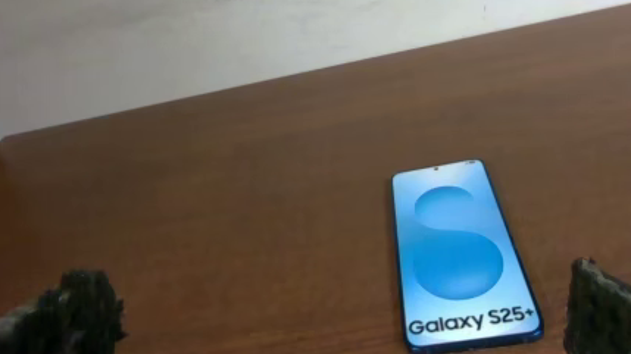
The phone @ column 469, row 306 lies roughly 20.7 centimeters from the fingertips.
